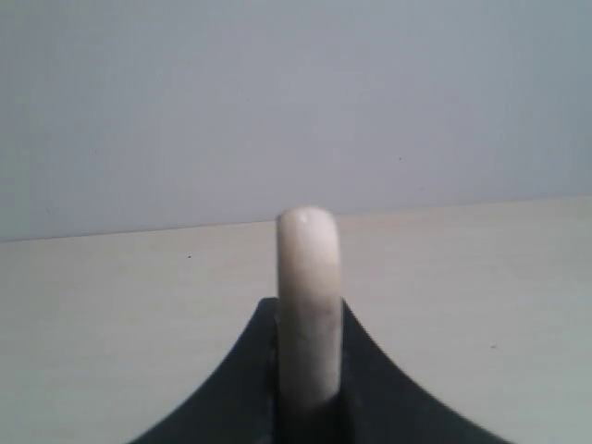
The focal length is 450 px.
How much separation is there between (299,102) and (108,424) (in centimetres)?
37.1

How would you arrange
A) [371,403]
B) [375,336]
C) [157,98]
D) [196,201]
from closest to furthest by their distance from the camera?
[371,403], [375,336], [157,98], [196,201]

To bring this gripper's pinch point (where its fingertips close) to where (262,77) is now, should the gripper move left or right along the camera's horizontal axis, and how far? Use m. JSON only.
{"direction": "left", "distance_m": 0.037}

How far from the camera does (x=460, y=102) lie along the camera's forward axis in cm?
52.3

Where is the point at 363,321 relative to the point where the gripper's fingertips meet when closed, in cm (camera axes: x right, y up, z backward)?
(7.1, -8.8, -35.4)

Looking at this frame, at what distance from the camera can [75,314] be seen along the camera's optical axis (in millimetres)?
513

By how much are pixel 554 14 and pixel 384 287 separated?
1.076 ft

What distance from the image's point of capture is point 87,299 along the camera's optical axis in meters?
0.53

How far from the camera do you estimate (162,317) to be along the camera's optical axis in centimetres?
49.9

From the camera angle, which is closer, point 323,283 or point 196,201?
point 323,283

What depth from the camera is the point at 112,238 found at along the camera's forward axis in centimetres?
62.5

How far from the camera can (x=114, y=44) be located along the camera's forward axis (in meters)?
0.48

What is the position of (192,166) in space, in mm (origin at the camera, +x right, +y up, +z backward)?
(-127, 47, -569)

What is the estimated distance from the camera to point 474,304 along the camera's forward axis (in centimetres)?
48.3

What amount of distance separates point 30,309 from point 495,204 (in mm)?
594

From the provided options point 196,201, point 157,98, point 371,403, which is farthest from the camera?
point 196,201

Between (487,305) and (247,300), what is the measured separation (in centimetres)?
25.7

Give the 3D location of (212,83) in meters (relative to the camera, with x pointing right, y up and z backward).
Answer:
(-0.091, 0.133, -0.507)

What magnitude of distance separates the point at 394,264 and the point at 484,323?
0.12 m

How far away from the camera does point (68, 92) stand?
1.681 feet

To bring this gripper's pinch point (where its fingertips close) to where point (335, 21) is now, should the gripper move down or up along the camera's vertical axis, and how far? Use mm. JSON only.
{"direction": "up", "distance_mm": 219}

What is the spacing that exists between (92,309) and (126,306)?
0.124 feet

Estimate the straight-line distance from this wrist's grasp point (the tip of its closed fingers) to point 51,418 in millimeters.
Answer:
396

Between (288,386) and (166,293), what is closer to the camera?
(288,386)

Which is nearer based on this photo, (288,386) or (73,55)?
(288,386)

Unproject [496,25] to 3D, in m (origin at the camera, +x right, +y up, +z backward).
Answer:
(0.204, 0.180, -0.465)

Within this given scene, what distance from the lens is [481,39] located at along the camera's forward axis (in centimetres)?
47.5
